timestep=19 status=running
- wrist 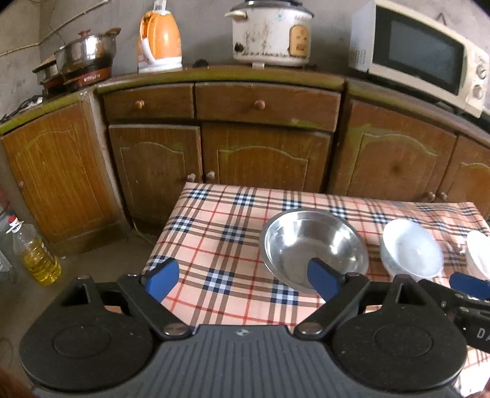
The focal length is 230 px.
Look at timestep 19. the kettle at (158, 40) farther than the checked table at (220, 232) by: 15.0 cm
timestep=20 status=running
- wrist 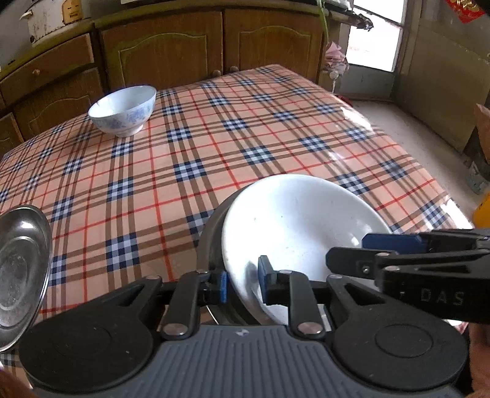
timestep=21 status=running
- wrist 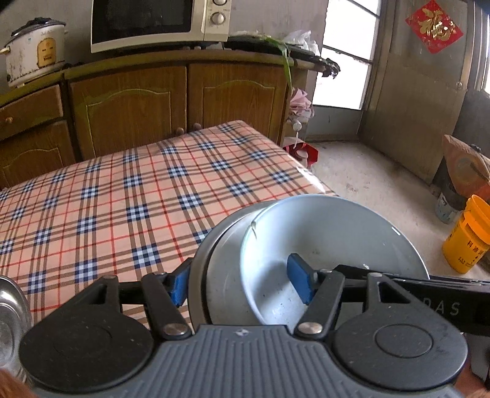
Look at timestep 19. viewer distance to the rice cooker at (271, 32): 52.0 cm
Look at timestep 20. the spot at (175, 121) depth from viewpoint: 39.2 cm
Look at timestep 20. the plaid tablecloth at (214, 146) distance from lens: 33.8 cm
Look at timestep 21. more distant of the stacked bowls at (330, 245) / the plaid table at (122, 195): the plaid table
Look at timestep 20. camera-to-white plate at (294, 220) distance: 19.4 cm
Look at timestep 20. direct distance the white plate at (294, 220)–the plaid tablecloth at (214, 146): 19.8 cm
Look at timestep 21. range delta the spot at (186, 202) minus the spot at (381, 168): -122.7 cm
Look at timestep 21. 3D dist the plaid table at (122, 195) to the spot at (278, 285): 36.9 cm
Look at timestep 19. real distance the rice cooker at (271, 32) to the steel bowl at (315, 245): 59.9 cm
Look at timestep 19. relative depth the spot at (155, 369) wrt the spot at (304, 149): -55.8 cm
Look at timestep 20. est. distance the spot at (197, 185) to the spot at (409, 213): 29.1 cm
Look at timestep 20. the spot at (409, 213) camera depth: 25.8 cm
